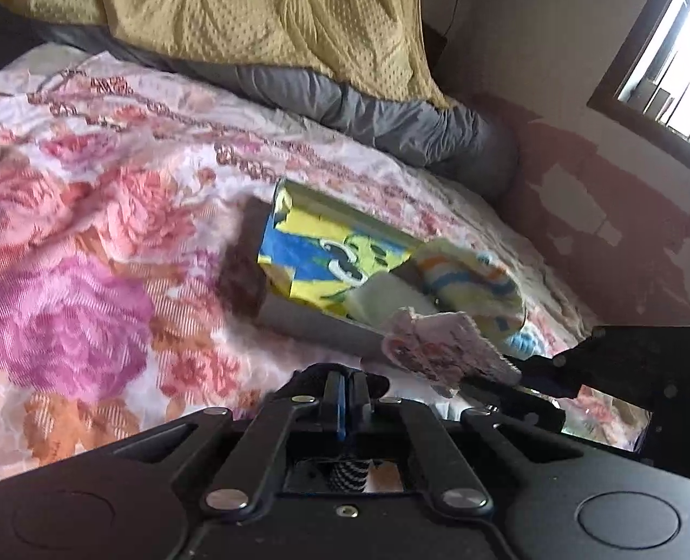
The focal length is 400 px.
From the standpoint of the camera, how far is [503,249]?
981 mm

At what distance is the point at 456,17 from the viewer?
163.8 cm

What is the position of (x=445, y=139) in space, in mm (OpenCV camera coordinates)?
(325, -460, 1242)

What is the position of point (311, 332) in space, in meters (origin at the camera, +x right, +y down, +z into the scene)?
(-0.028, 0.043, 0.335)

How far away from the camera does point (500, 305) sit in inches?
14.57

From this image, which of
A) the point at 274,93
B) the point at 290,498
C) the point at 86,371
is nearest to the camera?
the point at 290,498

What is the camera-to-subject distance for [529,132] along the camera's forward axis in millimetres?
1368

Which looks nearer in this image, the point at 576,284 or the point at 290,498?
the point at 290,498

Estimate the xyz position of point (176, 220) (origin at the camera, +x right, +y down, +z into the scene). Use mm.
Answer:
(-162, -58, 366)

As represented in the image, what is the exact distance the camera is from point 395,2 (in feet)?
3.60

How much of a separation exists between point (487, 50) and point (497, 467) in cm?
196.3

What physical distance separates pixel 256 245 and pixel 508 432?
367 mm

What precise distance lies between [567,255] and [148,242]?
1.25 meters

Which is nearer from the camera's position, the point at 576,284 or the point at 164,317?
the point at 164,317

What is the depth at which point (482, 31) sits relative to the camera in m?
1.60

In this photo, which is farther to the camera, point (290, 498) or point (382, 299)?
point (382, 299)

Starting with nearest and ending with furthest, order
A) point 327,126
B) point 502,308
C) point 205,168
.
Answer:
point 502,308 → point 205,168 → point 327,126

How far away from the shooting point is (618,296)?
1.02 meters

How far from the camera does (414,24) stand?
119.3 cm

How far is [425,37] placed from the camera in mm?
1663

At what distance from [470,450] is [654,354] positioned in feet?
0.39

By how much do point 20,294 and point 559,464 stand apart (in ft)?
0.85

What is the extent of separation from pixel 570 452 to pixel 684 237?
123.2cm
